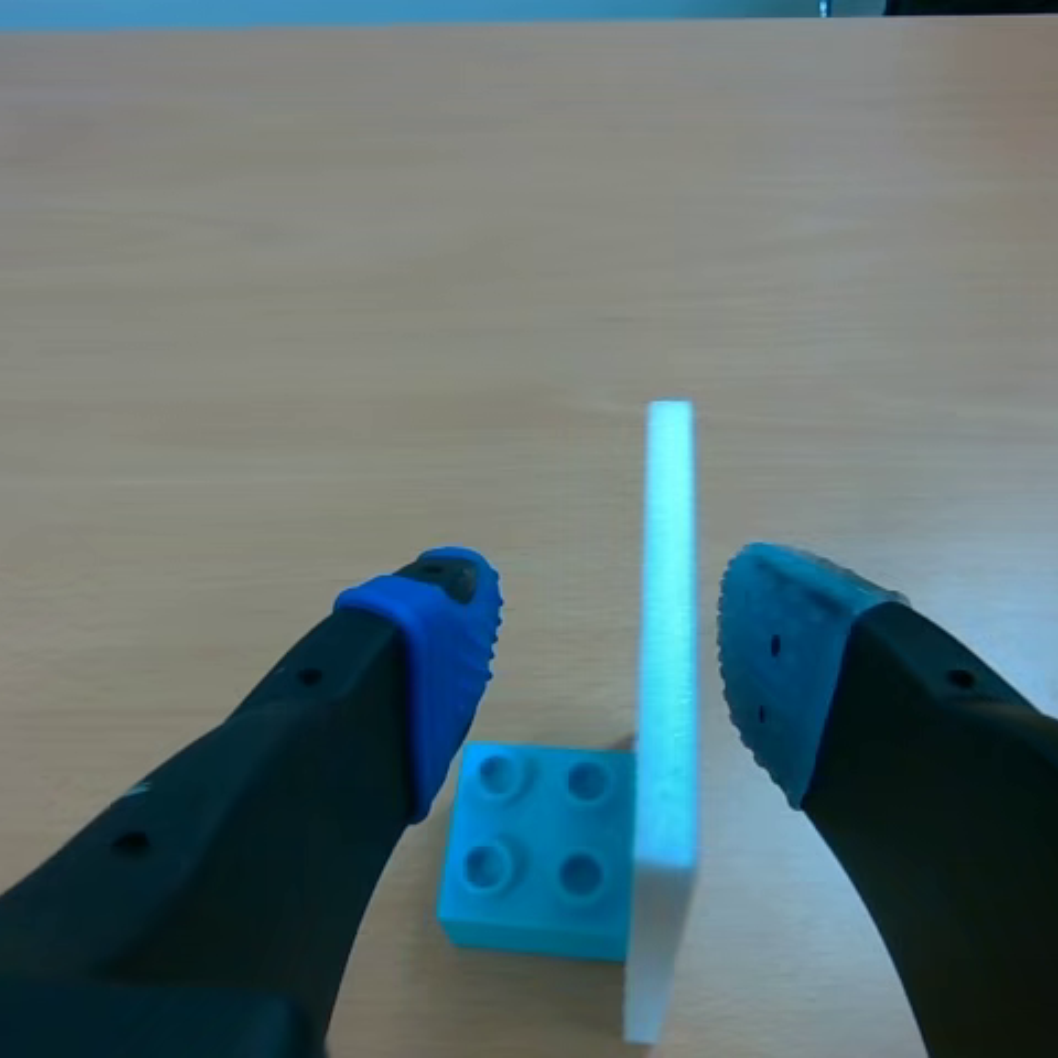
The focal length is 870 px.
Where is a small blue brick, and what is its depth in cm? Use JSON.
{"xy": [536, 880], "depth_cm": 14.7}
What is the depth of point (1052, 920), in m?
0.080
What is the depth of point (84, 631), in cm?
20.3
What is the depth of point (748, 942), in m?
0.157
